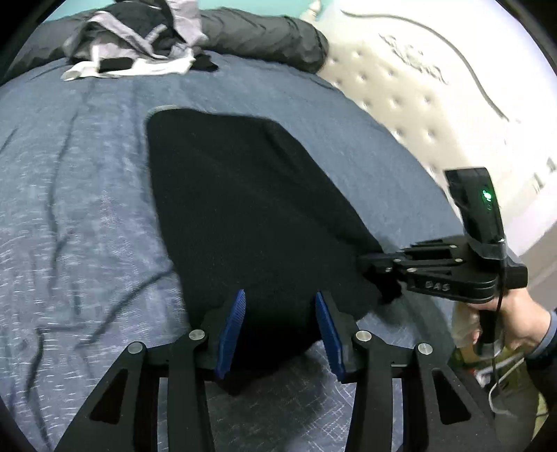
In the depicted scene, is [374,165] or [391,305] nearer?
[391,305]

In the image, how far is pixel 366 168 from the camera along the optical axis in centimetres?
43.2

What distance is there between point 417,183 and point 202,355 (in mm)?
662

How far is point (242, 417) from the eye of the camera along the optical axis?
109 mm

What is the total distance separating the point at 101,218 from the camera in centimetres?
14.4

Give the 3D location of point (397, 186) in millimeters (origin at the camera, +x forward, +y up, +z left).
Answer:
(448, 125, -283)

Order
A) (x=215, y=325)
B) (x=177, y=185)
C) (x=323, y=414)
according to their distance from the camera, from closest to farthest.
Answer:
(x=215, y=325) < (x=323, y=414) < (x=177, y=185)

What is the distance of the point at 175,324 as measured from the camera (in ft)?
0.44

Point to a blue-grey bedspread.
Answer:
[87, 208]

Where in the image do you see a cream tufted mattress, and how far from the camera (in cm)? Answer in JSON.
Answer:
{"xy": [434, 87], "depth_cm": 48.7}

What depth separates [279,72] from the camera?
2.200 ft

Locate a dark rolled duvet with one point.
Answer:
(272,38)

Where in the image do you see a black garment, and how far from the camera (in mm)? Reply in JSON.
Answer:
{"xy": [243, 208], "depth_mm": 200}

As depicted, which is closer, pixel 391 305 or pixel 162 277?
pixel 162 277

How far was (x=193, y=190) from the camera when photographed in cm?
18.8

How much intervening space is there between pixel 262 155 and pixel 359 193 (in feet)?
0.63

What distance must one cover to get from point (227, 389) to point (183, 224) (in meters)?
0.14

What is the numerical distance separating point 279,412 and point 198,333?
0.10 meters

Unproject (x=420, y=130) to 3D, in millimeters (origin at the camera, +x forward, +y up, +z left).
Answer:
(607, 407, -530)

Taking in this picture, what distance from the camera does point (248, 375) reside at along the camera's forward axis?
0.13 meters

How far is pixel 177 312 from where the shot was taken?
139 millimetres
